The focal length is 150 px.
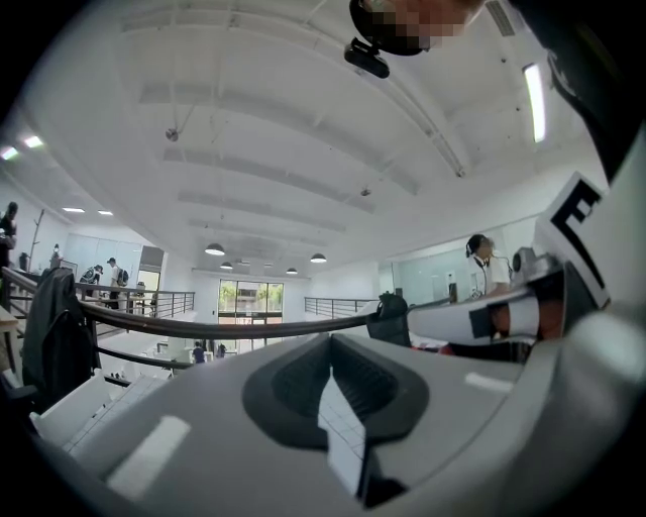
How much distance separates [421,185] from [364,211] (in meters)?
1.56

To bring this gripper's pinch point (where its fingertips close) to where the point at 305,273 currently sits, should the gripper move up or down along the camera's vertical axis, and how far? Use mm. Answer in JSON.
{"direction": "down", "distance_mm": 538}

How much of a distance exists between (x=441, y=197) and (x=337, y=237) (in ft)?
10.94

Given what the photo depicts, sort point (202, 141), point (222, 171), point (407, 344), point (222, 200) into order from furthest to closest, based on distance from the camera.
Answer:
point (222, 200) > point (222, 171) > point (202, 141) > point (407, 344)

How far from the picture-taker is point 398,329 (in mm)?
1018

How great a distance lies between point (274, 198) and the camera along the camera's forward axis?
342.9 centimetres

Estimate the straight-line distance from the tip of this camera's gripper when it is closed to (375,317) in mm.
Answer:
968

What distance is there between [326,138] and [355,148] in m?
0.56

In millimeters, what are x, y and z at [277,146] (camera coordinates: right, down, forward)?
(-835, -1911, 2197)

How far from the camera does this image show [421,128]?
152.5 centimetres

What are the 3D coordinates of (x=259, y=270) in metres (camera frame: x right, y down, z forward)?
(-2.425, 0.423, 5.327)

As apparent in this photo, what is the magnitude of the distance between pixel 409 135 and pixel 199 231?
577.2cm

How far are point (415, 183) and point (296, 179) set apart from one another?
8.616 feet

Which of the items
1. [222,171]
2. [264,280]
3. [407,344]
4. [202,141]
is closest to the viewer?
[407,344]

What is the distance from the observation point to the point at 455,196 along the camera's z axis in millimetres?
2647

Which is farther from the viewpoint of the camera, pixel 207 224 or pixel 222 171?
pixel 207 224

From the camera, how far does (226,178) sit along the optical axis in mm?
2645

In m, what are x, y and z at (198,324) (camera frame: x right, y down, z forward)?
(-0.630, 0.327, 0.589)

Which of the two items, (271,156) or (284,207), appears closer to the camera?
(271,156)

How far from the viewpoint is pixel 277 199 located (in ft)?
11.38

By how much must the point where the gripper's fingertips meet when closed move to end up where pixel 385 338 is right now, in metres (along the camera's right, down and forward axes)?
(0.387, 0.484, 0.805)

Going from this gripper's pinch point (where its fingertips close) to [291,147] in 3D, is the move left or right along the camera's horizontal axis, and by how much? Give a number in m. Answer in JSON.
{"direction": "left", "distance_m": 0.605}

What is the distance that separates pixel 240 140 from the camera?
77.61 inches

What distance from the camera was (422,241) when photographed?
3.14 m

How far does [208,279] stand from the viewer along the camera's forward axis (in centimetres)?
467.1

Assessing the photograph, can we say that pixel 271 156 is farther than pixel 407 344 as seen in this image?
Yes

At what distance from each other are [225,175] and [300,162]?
1579 mm
